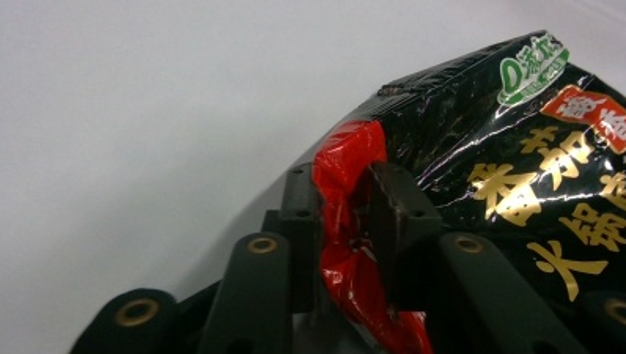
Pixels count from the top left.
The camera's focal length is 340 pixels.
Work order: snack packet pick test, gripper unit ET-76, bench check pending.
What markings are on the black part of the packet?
It has gold Chinese characters printed on it.

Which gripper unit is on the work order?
ET-76

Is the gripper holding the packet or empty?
Holding the packet

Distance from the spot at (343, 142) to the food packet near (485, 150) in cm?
Around 5 cm

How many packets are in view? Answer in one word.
One

